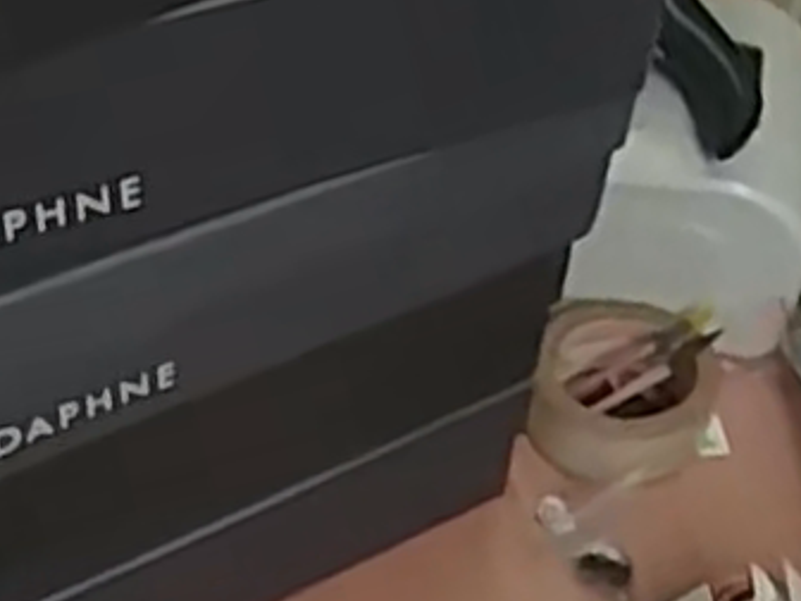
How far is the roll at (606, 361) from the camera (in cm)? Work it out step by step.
Endpoints: (530, 394), (715, 394)
Physical size ≈ 10.0 cm
Apparent size = 715 − 530 = 185 px
Focal length ≈ 1580 px
Depth = focal length × physical size ÷ apparent size = 1580 × 10.0 ÷ 185 = 85.4 cm
